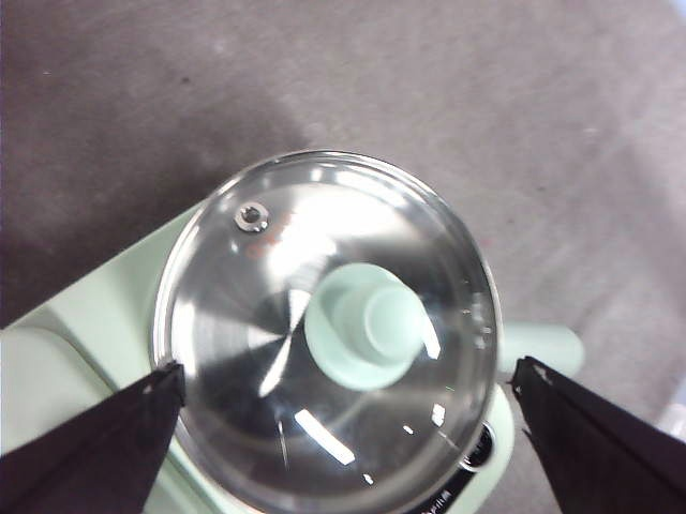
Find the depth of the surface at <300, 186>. 205 millimetres
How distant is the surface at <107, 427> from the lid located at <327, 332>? 99 millimetres
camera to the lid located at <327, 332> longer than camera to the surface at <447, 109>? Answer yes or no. No
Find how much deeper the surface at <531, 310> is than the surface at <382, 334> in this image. 264 millimetres
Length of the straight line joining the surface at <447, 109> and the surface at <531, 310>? 193 millimetres
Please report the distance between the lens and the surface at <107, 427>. 91 millimetres
